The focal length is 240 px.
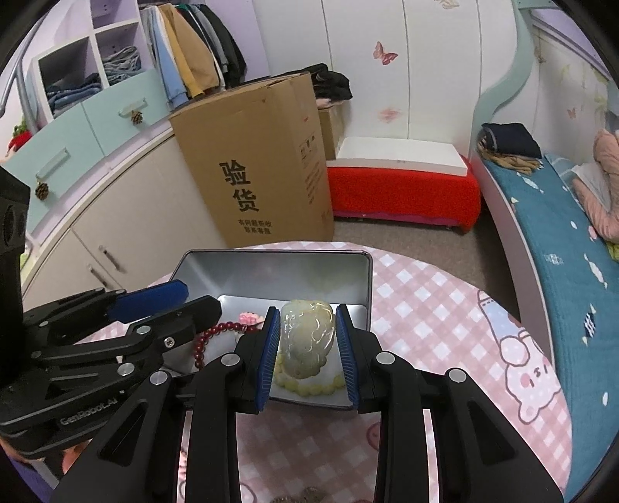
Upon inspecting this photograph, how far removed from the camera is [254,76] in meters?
1.014

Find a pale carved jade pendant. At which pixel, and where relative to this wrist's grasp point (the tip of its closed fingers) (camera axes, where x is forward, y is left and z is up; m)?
[308, 341], offset (-0.012, 0.000, -0.006)

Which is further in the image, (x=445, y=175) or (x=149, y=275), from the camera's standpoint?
(x=445, y=175)

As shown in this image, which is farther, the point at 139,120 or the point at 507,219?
the point at 507,219

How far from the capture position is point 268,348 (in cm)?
8.9

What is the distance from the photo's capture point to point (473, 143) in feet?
3.201

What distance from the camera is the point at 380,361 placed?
7.4 cm

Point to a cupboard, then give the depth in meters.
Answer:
(116, 217), 0.565 meters

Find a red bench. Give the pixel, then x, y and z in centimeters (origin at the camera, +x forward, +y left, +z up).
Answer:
(402, 190), at (102.1, -45.4, 31.5)

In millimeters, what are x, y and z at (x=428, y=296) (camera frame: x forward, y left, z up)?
(187, -107, -34)

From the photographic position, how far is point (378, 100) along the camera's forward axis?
3.389 feet

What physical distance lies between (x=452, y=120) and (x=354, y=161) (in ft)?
2.116

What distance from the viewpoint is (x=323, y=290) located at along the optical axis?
185 millimetres

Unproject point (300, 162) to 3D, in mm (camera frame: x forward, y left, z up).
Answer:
(725, 15, 305)

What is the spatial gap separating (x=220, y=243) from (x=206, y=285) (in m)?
0.959

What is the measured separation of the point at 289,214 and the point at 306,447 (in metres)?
0.787

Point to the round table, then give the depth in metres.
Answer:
(445, 329), 0.163 metres

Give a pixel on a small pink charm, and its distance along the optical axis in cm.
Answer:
(250, 318), 19.5 cm

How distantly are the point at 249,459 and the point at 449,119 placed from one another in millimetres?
1478

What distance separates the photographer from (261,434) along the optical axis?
0.448 feet

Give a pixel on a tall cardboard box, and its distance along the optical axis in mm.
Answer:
(255,166), 727 mm

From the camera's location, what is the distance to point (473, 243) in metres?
1.057

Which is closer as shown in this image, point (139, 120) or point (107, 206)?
point (107, 206)
